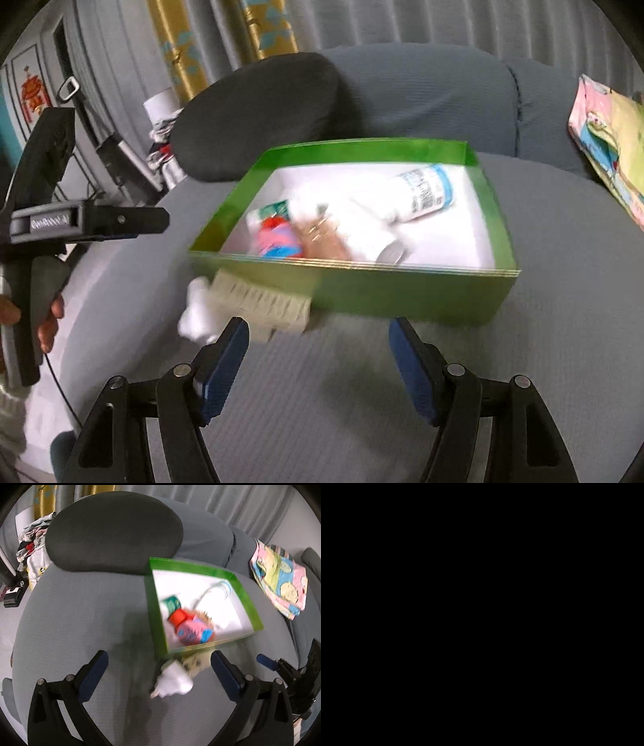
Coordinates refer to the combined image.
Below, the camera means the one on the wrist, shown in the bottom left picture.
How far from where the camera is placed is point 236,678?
0.062m

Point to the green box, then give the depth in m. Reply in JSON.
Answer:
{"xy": [155, 613], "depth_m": 0.197}

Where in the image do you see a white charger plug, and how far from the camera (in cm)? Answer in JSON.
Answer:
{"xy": [174, 683], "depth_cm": 15.4}

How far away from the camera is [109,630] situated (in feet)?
0.679

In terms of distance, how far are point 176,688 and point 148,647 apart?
0.087 m

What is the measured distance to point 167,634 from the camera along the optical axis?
0.231 m

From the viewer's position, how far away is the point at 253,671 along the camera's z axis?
230mm

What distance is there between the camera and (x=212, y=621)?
0.772 ft

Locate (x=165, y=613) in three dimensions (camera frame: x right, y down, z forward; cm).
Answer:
(0.7, -0.4, 21.8)

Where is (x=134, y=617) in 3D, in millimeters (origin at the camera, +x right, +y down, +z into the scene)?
(-52, 1, 236)

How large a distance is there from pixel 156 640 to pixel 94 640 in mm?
110

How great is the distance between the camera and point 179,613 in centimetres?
21.5

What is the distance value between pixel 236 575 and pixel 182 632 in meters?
0.474

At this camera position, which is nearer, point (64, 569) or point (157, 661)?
point (157, 661)

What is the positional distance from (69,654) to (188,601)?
275 mm

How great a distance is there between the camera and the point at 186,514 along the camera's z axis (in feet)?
1.111

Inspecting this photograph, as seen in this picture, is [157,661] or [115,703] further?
[157,661]

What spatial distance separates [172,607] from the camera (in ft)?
0.739
